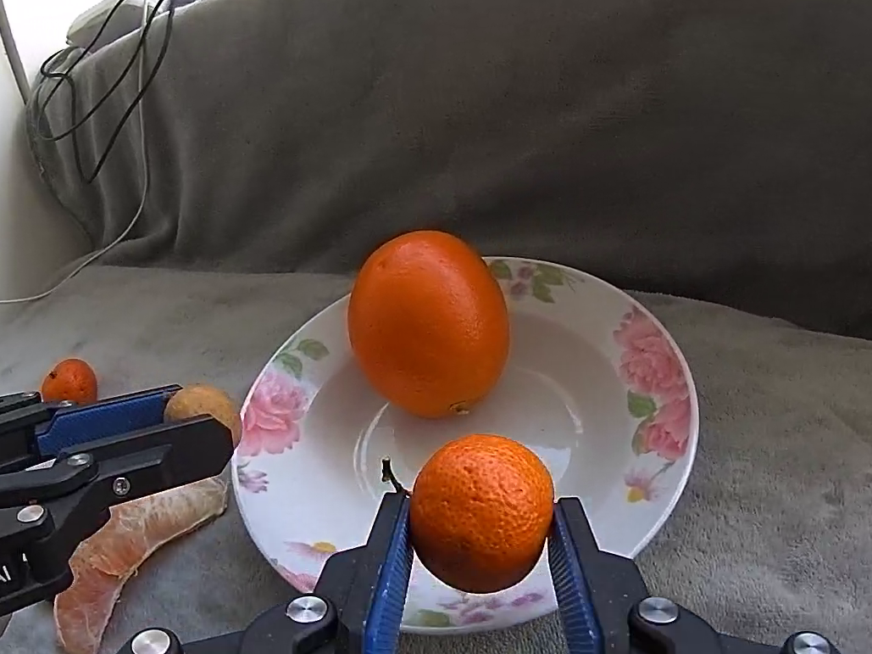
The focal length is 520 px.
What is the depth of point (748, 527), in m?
0.170
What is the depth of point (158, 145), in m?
0.323
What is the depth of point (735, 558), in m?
0.163
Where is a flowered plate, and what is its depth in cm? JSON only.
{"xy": [596, 392], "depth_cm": 21.1}
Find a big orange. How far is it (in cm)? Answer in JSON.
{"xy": [426, 304], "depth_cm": 18.9}
